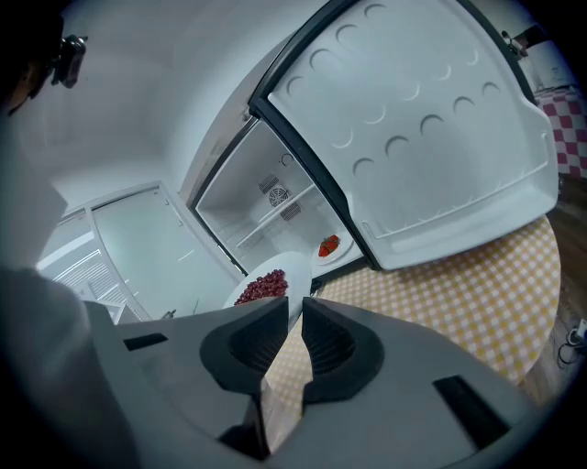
How far is the spot at pixel (243,103) to the spot at pixel (320,250)? Use centimeters.
Answer:
159.8 cm
How far is the spot at pixel (401,248) to the spot at pixel (309,183)? Use centimeters.
Answer:
37.7 cm
How far is the spot at pixel (220,129) to the spot at pixel (397,185)? Use centimeters.
Answer:
171.5 cm
